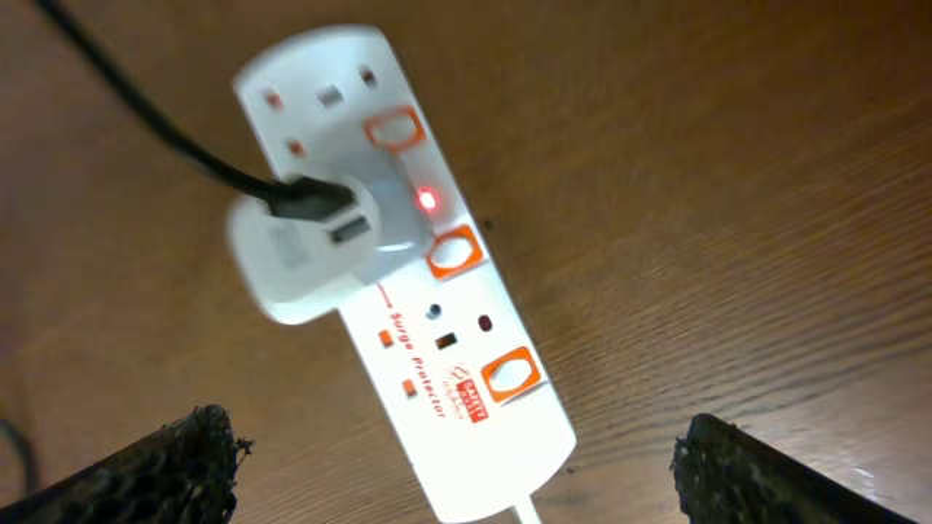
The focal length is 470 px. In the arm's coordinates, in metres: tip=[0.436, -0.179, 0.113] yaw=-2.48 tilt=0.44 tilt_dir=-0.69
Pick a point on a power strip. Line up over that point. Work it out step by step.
Power strip: pixel (441, 339)
Going straight down, the gripper lands at: (486, 349)
Error right in the image ≈ -0.018 m
Error up in the image ≈ 0.004 m
Image right, in the arm's axes = (cos(yaw), sin(yaw)) = (cos(-2.48), sin(-2.48)) = (-0.789, -0.614)
Image up, in the arm's axes = (-sin(yaw), cos(yaw)) = (0.614, -0.789)
Move = error right × image right + error up × image up = -0.018 × (-0.789, -0.614) + 0.004 × (0.614, -0.789) = (0.017, 0.008) m
Goal = tip + move = (0.436, -0.179) + (0.017, 0.008) = (0.453, -0.171) m
Length of the move = √(0.017² + 0.008²) = 0.019 m
Lined up already (within 0.02 m)? 0.019 < 0.02, so yes
